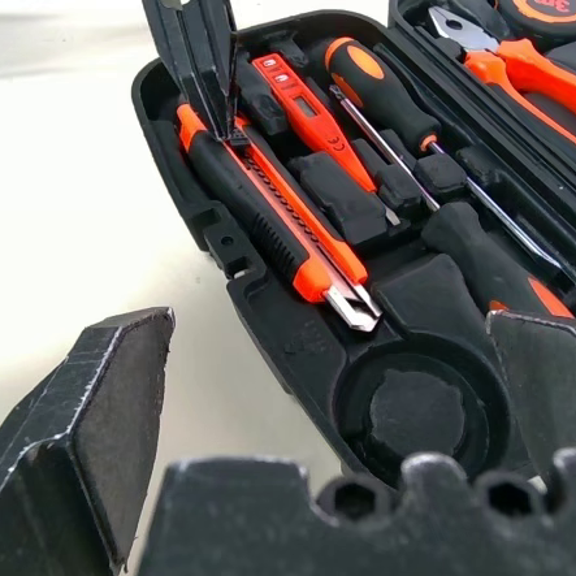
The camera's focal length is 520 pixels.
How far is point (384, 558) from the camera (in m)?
0.04
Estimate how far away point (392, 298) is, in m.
0.19
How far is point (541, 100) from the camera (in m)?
0.26
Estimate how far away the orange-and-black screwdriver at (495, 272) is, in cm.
21.2
